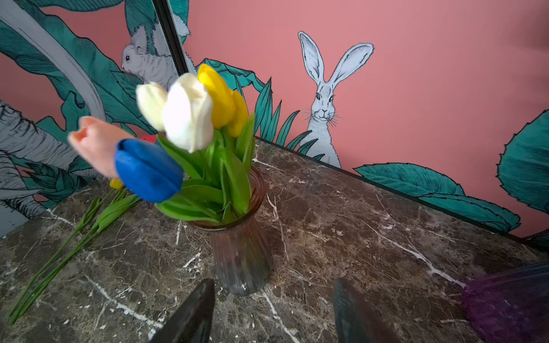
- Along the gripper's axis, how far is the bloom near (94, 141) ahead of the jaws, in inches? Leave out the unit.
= 2.3
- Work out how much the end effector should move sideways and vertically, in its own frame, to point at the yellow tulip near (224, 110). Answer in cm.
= left by 4.1, up by 6.2
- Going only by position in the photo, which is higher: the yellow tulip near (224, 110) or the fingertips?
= the yellow tulip near (224, 110)
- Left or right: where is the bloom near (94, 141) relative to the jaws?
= left
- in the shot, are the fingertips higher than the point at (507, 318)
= yes
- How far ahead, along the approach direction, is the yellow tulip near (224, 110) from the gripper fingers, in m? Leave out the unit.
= 0.102
